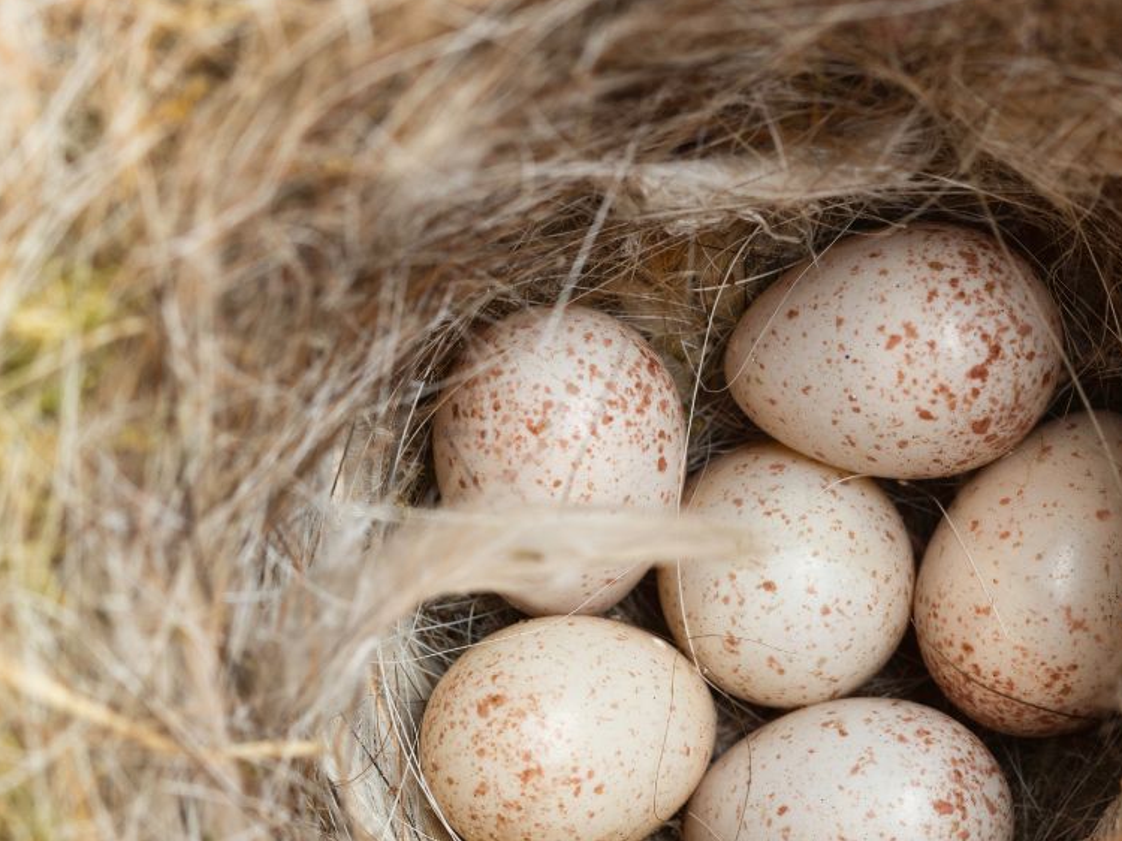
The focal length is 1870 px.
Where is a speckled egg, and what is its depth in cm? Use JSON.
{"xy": [901, 353], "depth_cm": 8.6}
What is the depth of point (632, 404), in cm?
8.7
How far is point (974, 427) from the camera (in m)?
0.088
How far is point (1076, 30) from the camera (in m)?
0.075
